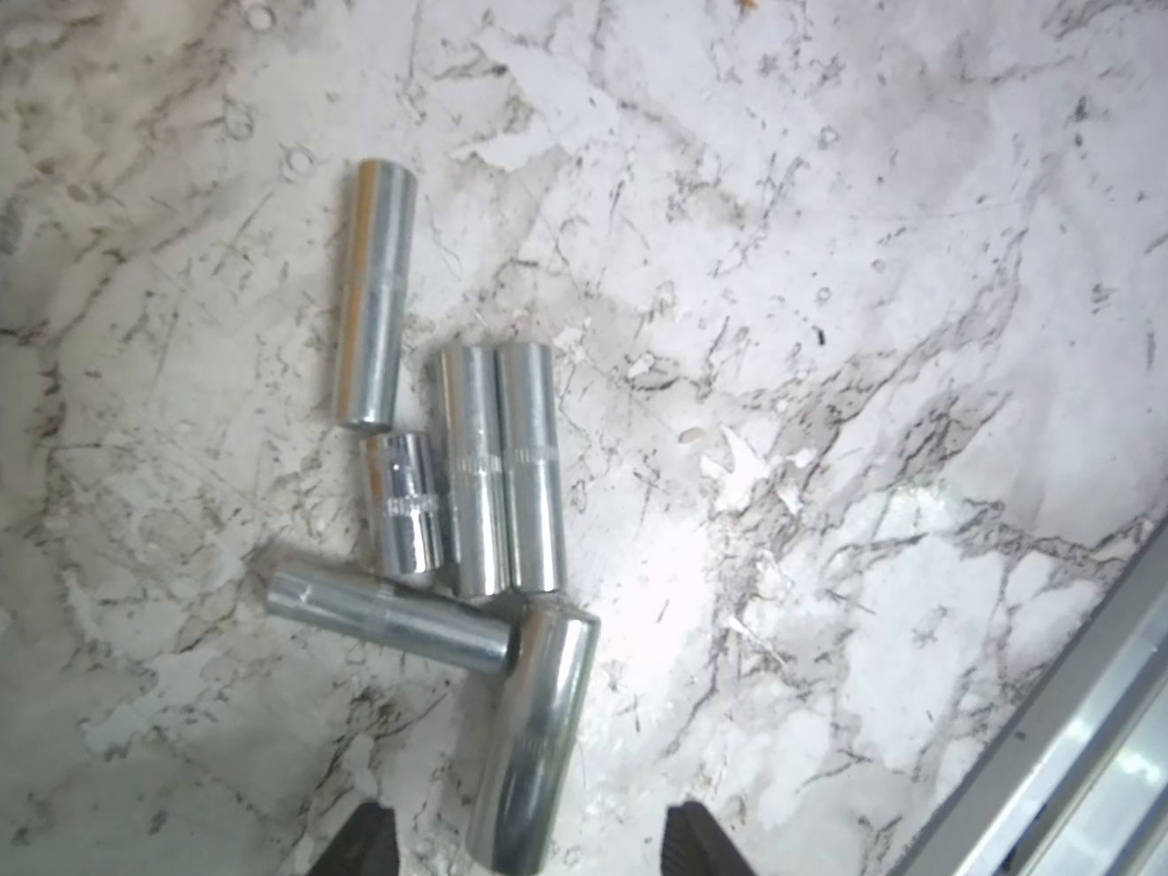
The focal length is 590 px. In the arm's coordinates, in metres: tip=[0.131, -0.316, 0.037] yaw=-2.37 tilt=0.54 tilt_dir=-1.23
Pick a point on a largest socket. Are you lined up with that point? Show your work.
Largest socket: at (535, 734)
Spot straight below the gripper: (496, 782)
Offset right in the image: about 0.007 m
Offset up in the image: about 0.009 m
Image right, in the arm's axes = (cos(yaw), sin(yaw)) = (cos(-2.37), sin(-2.37)) = (-0.717, -0.697)
Image up, in the arm's axes = (-sin(yaw), cos(yaw)) = (0.697, -0.717)
Move = offset right * image right + offset up * image up = 0.007 * (-0.717, -0.697) + 0.009 * (0.697, -0.717) = (0.001, -0.011) m
Goal = tip + move = (0.131, -0.316) + (0.001, -0.011) = (0.132, -0.327) m
Distance to move = sqrt(0.001^2 + (-0.011)^2) = 0.011 m
Lined up (within 0.02 m)? 0.011 < 0.02, so yes
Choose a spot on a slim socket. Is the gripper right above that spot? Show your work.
Slim socket: at (375, 293)
Spot straight below the gripper: (496, 782)
Offset right in the image: about -0.022 m
Offset up in the image: about 0.085 m
Image right, in the arm's axes = (cos(yaw), sin(yaw)) = (cos(-2.37), sin(-2.37)) = (-0.717, -0.697)
Image up, in the arm's axes = (-sin(yaw), cos(yaw)) = (0.697, -0.717)
Move = offset right * image right + offset up * image up = -0.022 * (-0.717, -0.697) + 0.085 * (0.697, -0.717) = (0.075, -0.046) m
Goal = tip + move = (0.131, -0.316) + (0.075, -0.046) = (0.206, -0.362) m
Distance to move = sqrt(0.075^2 + (-0.046)^2) = 0.088 m
Lined up (within 0.02 m)? 0.088 >= 0.02, so no
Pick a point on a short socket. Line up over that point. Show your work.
Short socket: at (407, 505)
Spot straight below the gripper: (496, 782)
Offset right in the image: about -0.016 m
Offset up in the image: about 0.049 m
Image right, in the arm's axes = (cos(yaw), sin(yaw)) = (cos(-2.37), sin(-2.37)) = (-0.717, -0.697)
Image up, in the arm's axes = (-sin(yaw), cos(yaw)) = (0.697, -0.717)
Move = offset right * image right + offset up * image up = -0.016 * (-0.717, -0.697) + 0.049 * (0.697, -0.717) = (0.046, -0.024) m
Goal = tip + move = (0.131, -0.316) + (0.046, -0.024) = (0.177, -0.340) m
Distance to move = sqrt(0.046^2 + (-0.024)^2) = 0.052 m
Lined up before moving (within 0.02 m)? 0.052 >= 0.02, so no
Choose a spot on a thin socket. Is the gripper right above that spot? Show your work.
Thin socket: at (388, 625)
Spot straight below the gripper: (496, 782)
Offset right in the image: about -0.020 m
Offset up in the image: about 0.028 m
Image right, in the arm's axes = (cos(yaw), sin(yaw)) = (cos(-2.37), sin(-2.37)) = (-0.717, -0.697)
Image up, in the arm's axes = (-sin(yaw), cos(yaw)) = (0.697, -0.717)
Move = offset right * image right + offset up * image up = -0.020 * (-0.717, -0.697) + 0.028 * (0.697, -0.717) = (0.034, -0.006) m
Goal = tip + move = (0.131, -0.316) + (0.034, -0.006) = (0.165, -0.322) m
Distance to move = sqrt(0.034^2 + (-0.006)^2) = 0.035 m
Lined up (within 0.02 m)? 0.035 >= 0.02, so no
